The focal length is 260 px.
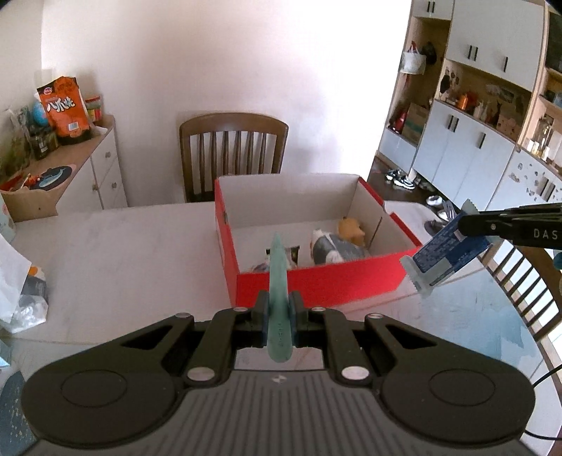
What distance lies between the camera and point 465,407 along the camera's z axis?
3.8cm

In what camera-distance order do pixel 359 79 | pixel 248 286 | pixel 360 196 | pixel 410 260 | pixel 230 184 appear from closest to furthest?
pixel 410 260 < pixel 248 286 < pixel 230 184 < pixel 360 196 < pixel 359 79

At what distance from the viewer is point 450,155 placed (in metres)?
1.981

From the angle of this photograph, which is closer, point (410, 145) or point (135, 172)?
point (135, 172)

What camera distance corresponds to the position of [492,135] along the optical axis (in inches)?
58.66

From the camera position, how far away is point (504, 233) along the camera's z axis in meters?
0.160

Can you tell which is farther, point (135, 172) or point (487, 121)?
point (487, 121)

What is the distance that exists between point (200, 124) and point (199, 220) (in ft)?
2.086

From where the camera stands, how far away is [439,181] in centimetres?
217.3

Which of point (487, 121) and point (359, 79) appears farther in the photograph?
point (487, 121)

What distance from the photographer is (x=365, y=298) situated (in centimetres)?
40.5

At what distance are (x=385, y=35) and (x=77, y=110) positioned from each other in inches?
51.75

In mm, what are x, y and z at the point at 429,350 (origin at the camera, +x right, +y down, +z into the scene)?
(44, 34, 63)

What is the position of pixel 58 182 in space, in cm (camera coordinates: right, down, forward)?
(-57.3, -13.4, 49.5)

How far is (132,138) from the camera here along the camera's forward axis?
951 mm

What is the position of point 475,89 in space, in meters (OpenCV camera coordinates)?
(1.935, -1.413, 1.736)

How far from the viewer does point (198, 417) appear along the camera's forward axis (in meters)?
0.043

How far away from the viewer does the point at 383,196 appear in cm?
232.5

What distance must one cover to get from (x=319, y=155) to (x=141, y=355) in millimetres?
1308

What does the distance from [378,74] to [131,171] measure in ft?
4.090

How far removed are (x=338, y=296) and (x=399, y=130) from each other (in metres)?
2.849

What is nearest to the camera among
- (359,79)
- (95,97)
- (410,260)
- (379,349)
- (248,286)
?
(379,349)

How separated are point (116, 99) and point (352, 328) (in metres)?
1.158
